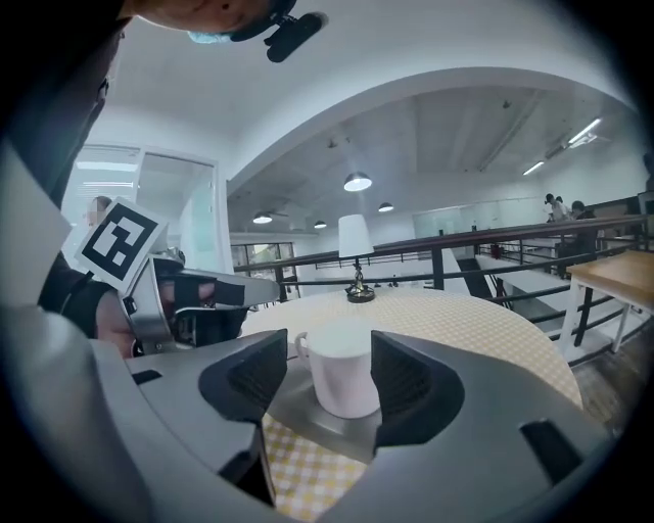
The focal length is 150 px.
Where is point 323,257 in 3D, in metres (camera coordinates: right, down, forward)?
(-0.032, -0.004, 1.153)

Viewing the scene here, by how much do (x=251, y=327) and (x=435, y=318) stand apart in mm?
628

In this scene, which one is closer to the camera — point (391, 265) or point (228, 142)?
point (228, 142)

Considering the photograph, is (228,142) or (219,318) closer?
(219,318)

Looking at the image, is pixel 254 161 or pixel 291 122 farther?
pixel 254 161

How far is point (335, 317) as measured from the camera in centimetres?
52.9

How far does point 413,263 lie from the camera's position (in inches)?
200.68

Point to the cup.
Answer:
(342,369)

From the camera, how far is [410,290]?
2.208 feet

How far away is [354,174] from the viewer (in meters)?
2.38

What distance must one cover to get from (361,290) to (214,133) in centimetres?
260.2

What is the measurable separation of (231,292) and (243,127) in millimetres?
2610

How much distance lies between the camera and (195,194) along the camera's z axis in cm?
146.1

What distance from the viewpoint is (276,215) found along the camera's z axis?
4285 mm

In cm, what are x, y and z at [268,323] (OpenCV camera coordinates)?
(-22.7, 24.9, 54.4)

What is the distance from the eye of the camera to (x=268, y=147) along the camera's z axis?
128.5 centimetres

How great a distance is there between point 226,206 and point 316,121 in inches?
55.44

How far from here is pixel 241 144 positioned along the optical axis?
158.2cm
